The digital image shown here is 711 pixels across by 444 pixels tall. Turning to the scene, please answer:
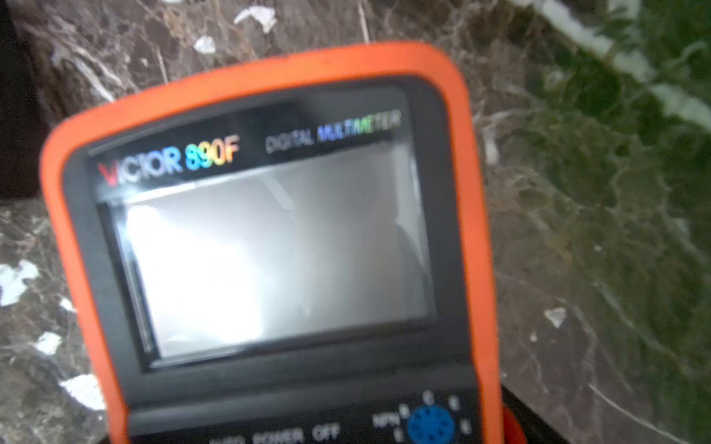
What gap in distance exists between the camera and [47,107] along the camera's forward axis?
0.089m

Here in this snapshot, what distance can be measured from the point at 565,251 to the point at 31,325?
0.184m

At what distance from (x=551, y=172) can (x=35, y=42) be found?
17.0cm

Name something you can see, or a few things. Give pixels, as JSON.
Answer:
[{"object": "orange multimeter", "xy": [278, 238]}]

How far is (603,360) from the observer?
0.102 metres

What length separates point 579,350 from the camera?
10.2 centimetres

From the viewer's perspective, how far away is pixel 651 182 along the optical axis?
0.099 m

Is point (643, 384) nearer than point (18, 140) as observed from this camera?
No

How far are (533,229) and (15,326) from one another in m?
0.180

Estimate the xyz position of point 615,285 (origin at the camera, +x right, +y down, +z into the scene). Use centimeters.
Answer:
(8.2, 1.9, 10.1)

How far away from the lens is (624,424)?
0.341 feet

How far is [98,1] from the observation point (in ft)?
0.289

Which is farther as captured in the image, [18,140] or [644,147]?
[644,147]

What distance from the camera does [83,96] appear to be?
0.294ft

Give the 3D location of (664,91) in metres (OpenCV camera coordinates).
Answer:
(0.092, -0.036, 0.097)

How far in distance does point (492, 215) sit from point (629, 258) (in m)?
0.045

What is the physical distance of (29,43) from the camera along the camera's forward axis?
88 millimetres
